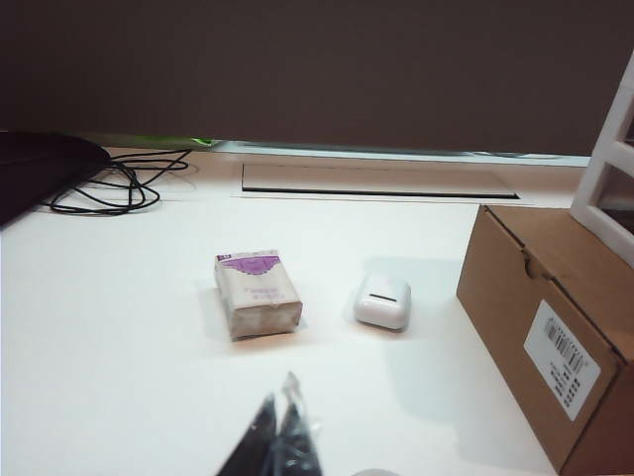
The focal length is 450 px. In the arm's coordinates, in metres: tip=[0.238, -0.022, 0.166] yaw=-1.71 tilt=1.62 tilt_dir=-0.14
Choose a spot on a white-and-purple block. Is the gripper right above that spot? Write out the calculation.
White-and-purple block: pixel (256, 292)
Spot straight below the gripper: below the picture
Error right in the picture ≈ -0.035 m
Error up in the picture ≈ 0.206 m
Picture right, in the arm's axes = (cos(yaw), sin(yaw)) = (cos(-1.71), sin(-1.71)) = (-0.139, -0.990)
Picture up, in the arm's axes = (-sin(yaw), cos(yaw)) = (0.990, -0.139)
Move = error right * picture right + error up * picture up = -0.035 * (-0.139, -0.990) + 0.206 * (0.990, -0.139) = (0.209, 0.006) m
New position = tip + move = (0.238, -0.022) + (0.209, 0.006) = (0.447, -0.016) m
Length of the move = sqrt(0.209^2 + 0.006^2) = 0.209 m
Lined up (within 0.02 m)? 0.209 >= 0.02, so no
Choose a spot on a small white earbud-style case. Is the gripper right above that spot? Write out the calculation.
Small white earbud-style case: pixel (383, 300)
Spot straight below the gripper: below the picture
Error right in the picture ≈ 0.061 m
Error up in the picture ≈ 0.216 m
Picture right, in the arm's axes = (cos(yaw), sin(yaw)) = (cos(-1.71), sin(-1.71)) = (-0.139, -0.990)
Picture up, in the arm's axes = (-sin(yaw), cos(yaw)) = (0.990, -0.139)
Move = error right * picture right + error up * picture up = 0.061 * (-0.139, -0.990) + 0.216 * (0.990, -0.139) = (0.205, -0.090) m
New position = tip + move = (0.238, -0.022) + (0.205, -0.090) = (0.443, -0.112) m
Length of the move = sqrt(0.205^2 + (-0.090)^2) = 0.224 m
Lined up (within 0.02 m)? 0.224 >= 0.02, so no
